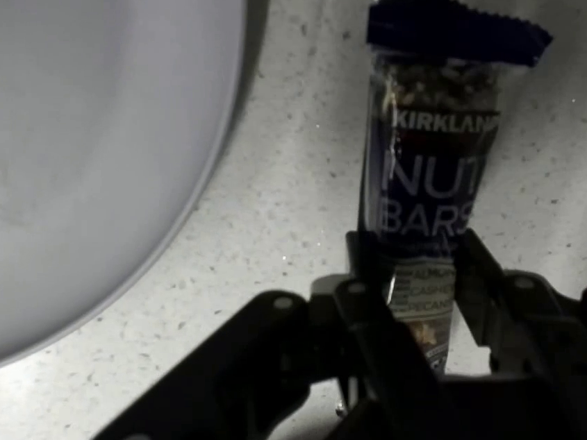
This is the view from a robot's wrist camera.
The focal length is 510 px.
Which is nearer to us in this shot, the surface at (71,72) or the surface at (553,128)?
The surface at (71,72).
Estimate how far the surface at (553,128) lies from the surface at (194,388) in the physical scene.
6.5 inches.
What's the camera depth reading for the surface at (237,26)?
5.8 inches.
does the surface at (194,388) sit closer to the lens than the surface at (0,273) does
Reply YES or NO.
YES.
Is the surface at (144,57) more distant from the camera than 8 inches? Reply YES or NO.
NO.
